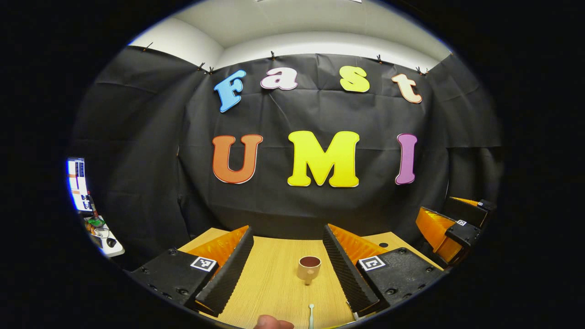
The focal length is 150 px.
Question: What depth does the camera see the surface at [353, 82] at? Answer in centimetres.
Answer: about 70 cm

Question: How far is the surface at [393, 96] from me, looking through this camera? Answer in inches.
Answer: about 27 in

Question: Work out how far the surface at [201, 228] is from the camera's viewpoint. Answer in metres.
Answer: about 0.67 m

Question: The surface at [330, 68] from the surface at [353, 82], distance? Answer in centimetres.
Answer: about 18 cm

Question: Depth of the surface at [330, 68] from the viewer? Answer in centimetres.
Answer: about 69 cm

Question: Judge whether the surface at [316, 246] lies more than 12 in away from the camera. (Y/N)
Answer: Y

